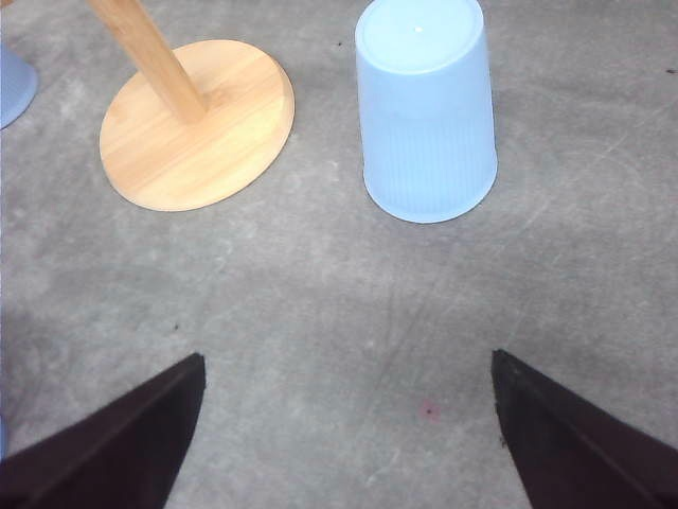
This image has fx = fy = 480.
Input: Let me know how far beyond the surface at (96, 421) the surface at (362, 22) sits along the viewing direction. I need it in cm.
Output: 13.0 cm
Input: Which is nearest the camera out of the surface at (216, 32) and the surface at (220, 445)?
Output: the surface at (220, 445)
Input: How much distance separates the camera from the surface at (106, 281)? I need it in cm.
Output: 31.8 cm
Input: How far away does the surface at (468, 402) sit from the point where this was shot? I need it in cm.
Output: 24.4 cm
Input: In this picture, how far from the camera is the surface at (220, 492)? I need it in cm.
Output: 24.9 cm
